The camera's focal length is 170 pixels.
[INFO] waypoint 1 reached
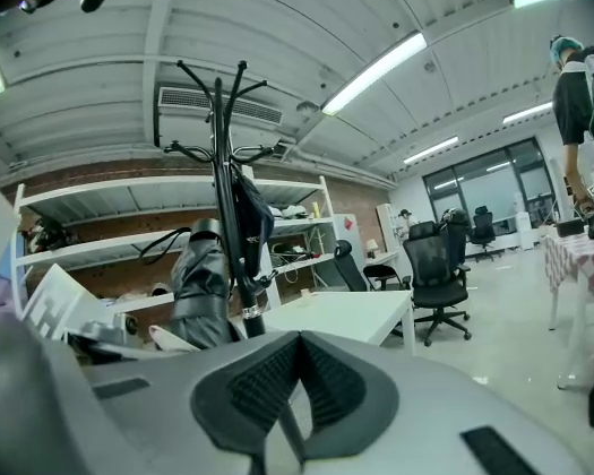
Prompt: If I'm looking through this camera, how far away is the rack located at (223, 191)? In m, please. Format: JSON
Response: {"result_m": 0.395}

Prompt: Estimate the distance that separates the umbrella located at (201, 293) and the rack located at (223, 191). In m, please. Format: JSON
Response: {"result_m": 0.319}

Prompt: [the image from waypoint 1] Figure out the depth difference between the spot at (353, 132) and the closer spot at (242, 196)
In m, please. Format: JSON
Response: {"result_m": 2.234}

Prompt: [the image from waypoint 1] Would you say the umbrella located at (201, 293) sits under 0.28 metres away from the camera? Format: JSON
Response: {"result": true}

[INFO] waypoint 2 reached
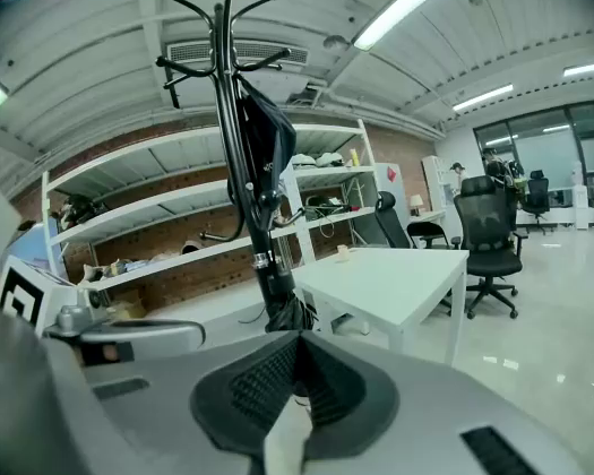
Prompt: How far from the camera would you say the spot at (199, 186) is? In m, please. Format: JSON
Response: {"result_m": 1.049}

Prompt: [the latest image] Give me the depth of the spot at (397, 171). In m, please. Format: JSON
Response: {"result_m": 1.887}

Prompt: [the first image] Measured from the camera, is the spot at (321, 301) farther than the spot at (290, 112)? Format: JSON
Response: {"result": false}

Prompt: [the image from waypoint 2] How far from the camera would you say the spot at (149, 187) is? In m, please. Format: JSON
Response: {"result_m": 1.419}

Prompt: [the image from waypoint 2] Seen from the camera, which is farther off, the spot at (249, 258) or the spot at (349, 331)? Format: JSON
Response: {"result": "spot at (249, 258)"}

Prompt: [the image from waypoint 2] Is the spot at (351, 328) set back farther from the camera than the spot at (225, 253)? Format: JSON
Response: {"result": false}

